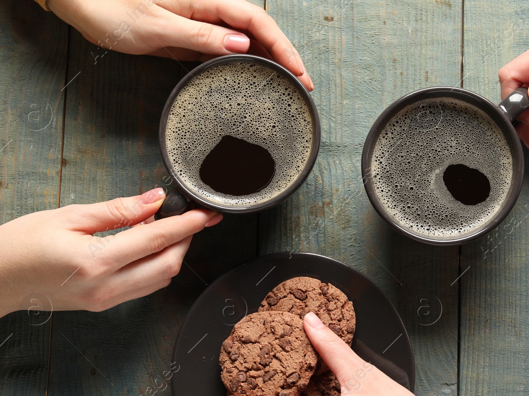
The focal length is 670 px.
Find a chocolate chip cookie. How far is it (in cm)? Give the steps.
Location: (315, 303)
Opposite edges: (272, 289), (355, 319)
Apparent span = sqrt((355 - 272)**2 + (319 - 289)**2) = 88 px
True span ~ 5.5 cm
Depth = focal length * true span / apparent span = 670 * 5.5 / 88 = 41.9 cm
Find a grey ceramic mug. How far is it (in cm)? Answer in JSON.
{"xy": [498, 119], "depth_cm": 40.7}
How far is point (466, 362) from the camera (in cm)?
46.2
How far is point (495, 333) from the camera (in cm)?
46.3
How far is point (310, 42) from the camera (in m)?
0.467
